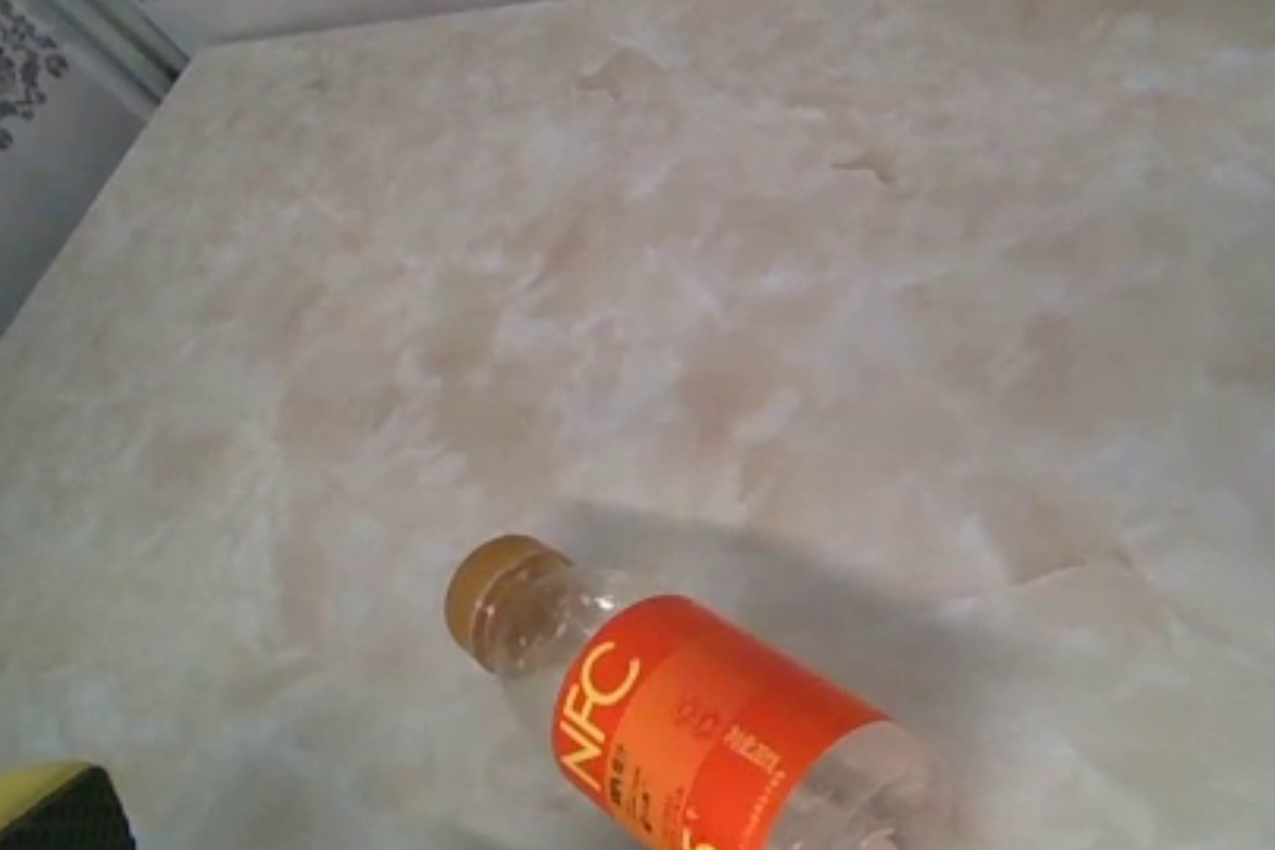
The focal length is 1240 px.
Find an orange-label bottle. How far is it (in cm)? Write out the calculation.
Pixel: (691, 728)
Edge pixels: (639, 834), (757, 641)
Apparent size = √((757 - 639)² + (834 - 641)²) = 226 px
True size ≈ 5.3 cm
Distance = focal length × true size / apparent size = 1240 × 5.3 / 226 = 29.1 cm
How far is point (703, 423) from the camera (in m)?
0.42
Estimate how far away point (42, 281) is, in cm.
70.0
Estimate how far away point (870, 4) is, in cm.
50.0
